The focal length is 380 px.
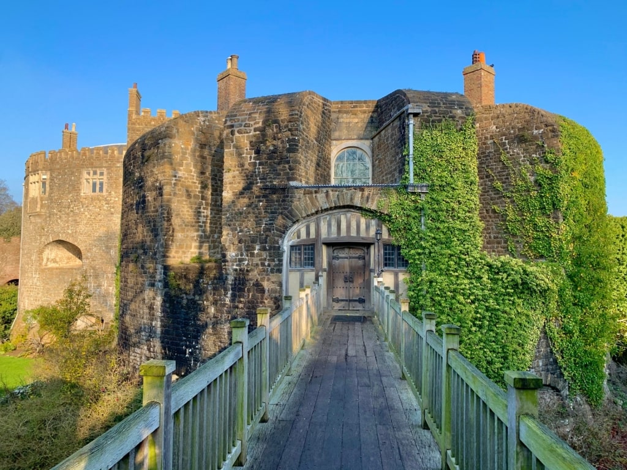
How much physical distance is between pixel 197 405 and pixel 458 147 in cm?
1140

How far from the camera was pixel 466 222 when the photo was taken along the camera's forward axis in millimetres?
11375

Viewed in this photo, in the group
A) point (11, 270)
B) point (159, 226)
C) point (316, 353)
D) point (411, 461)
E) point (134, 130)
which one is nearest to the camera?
point (411, 461)

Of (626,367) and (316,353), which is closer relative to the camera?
(316,353)

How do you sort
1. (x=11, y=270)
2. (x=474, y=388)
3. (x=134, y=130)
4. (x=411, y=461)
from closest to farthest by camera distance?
(x=474, y=388)
(x=411, y=461)
(x=134, y=130)
(x=11, y=270)

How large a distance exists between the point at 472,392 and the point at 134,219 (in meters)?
14.1

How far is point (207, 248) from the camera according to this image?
1327cm

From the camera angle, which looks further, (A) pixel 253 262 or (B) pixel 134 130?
(B) pixel 134 130

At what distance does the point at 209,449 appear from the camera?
104 inches

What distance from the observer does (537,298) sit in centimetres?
1084

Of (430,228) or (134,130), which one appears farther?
(134,130)

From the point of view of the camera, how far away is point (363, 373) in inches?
232

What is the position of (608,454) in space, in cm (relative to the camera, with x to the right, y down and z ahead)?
(730, 544, 931)

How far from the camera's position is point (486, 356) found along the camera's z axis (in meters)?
10.9

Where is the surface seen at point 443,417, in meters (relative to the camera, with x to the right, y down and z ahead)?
(1.10, 1.53, 3.17)

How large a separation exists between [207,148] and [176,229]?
3104 mm

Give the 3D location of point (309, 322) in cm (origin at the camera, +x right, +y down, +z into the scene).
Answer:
(-9, 197, 845)

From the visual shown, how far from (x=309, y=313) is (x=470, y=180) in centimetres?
680

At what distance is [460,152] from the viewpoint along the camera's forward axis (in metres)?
11.7

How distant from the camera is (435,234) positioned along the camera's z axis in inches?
451

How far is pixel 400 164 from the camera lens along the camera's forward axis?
40.2 ft

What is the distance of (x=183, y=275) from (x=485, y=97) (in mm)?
12899

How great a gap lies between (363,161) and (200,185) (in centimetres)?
623
